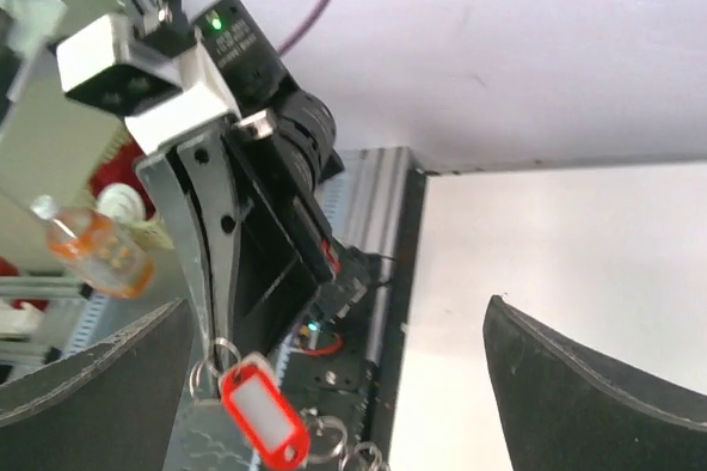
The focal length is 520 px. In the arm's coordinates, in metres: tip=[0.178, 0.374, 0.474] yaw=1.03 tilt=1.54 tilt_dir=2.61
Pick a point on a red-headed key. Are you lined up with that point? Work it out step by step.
Red-headed key: at (258, 408)
Spot straight below the gripper: below the image
Gap right in the image: about -0.056 m
Gap up in the image: about 0.002 m
Image right, in the arm's axes = (cos(yaw), sin(yaw)) = (cos(1.03), sin(1.03)) = (0.515, 0.857)
Image up, in the arm's axes = (-sin(yaw), cos(yaw)) = (-0.857, 0.515)
Move = gap right * image right + gap up * image up = -0.056 * (0.515, 0.857) + 0.002 * (-0.857, 0.515) = (-0.031, -0.047) m
Target = tip + move = (0.178, 0.374) + (-0.031, -0.047) = (0.147, 0.327) m
Length of the move = sqrt((-0.031)^2 + (-0.047)^2) = 0.056 m
Lined up (within 0.02 m)? 0.056 >= 0.02, so no
